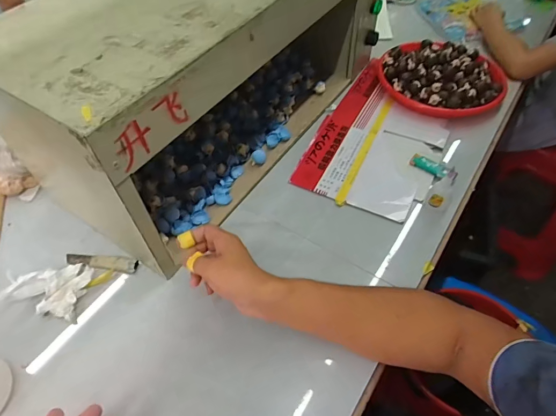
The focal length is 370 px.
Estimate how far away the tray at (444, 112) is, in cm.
77.7
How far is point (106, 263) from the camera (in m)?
0.571
